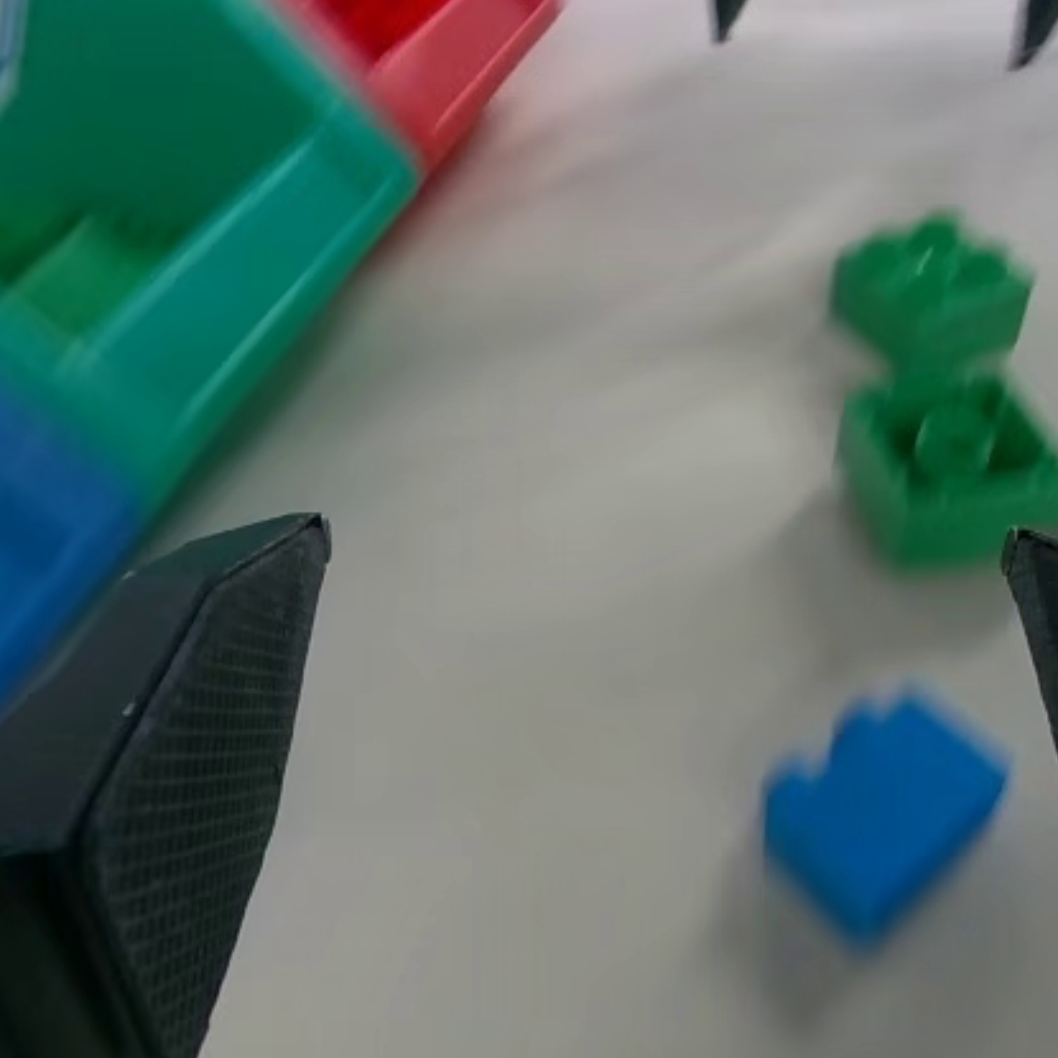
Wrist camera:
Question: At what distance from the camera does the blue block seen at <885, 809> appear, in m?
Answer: 0.142 metres

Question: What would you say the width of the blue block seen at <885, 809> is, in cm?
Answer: 2.2 centimetres

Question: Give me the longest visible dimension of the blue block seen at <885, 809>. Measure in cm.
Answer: 3.4 centimetres

